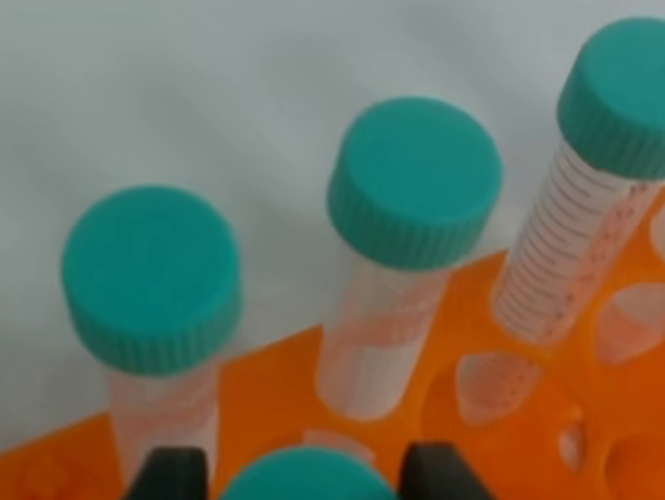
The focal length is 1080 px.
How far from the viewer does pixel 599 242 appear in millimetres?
168

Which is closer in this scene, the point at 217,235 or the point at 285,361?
the point at 217,235

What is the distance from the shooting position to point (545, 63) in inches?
11.84

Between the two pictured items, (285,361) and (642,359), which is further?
(642,359)

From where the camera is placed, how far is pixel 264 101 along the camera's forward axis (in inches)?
11.11

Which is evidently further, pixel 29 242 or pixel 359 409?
pixel 29 242

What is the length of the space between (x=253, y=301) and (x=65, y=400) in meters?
0.05

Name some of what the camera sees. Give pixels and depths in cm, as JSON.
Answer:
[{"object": "rack", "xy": [624, 452], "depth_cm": 19.2}]

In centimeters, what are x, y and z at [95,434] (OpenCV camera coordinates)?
(-3.9, 3.0, 17.7)

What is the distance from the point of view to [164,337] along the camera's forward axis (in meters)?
0.12

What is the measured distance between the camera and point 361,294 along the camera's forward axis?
0.15 metres

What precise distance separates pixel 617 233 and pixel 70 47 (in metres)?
0.17

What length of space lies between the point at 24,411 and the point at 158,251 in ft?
0.40

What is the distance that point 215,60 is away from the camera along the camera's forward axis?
0.29 metres

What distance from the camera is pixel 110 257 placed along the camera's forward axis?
123 millimetres

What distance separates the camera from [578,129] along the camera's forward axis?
0.482 feet

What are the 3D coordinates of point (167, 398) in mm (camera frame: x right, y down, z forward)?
(-21, 19, 136)
